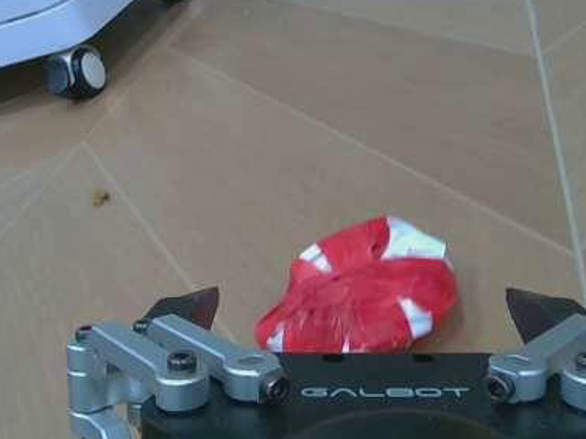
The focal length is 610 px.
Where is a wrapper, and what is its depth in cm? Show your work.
Position in the image: (365, 284)
Edges: (287, 284), (457, 284)
Apparent size = 457 - 287 = 170 px
Actual size ≈ 7.4 cm
Depth = focal length · actual size / apparent size = 610 · 7.4 / 170 = 26.6 cm
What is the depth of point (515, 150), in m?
0.354
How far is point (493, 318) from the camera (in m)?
0.263
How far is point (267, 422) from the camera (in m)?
0.116
